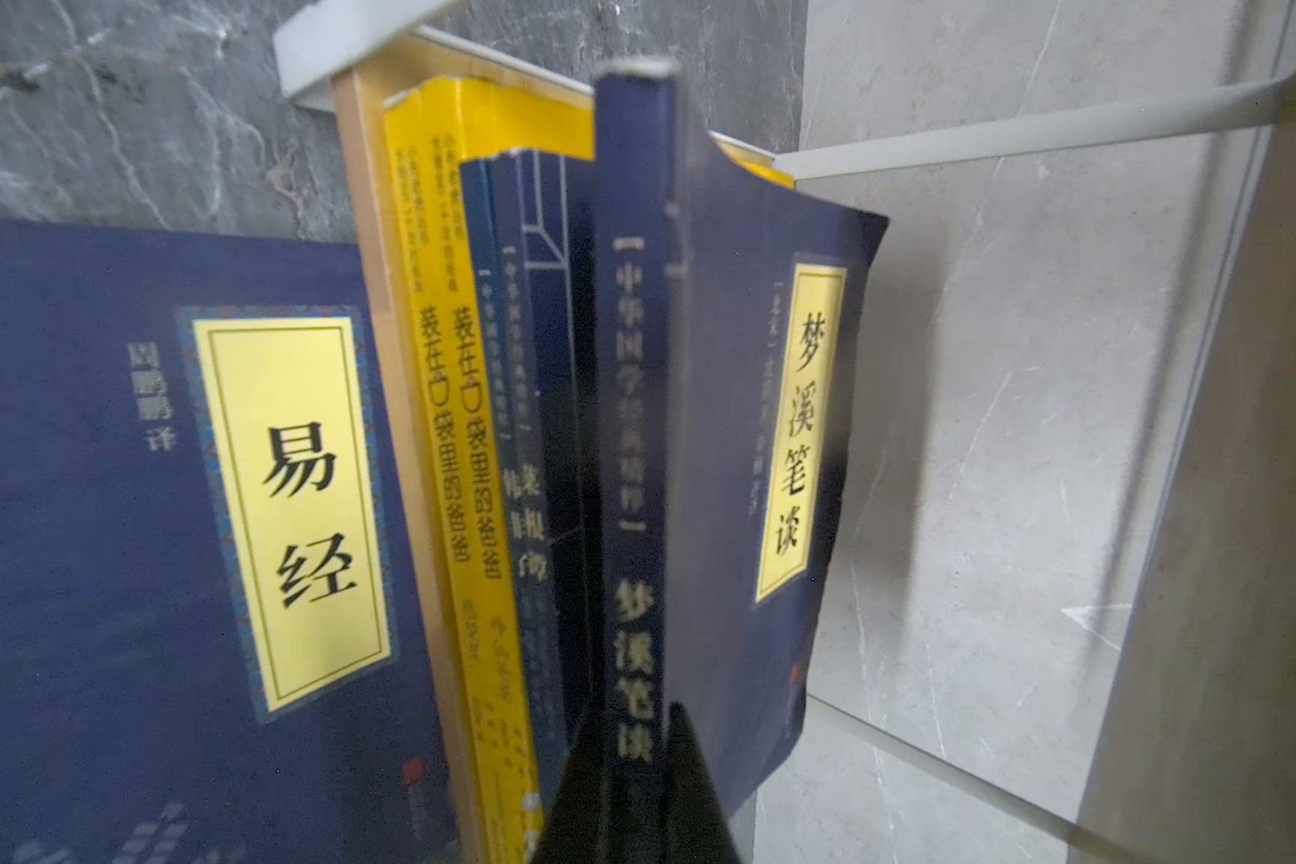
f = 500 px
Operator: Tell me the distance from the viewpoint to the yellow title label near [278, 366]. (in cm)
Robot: 11.8
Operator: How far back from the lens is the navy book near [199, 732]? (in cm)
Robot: 11.8
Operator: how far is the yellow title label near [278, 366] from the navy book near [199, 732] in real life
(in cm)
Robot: 8.2
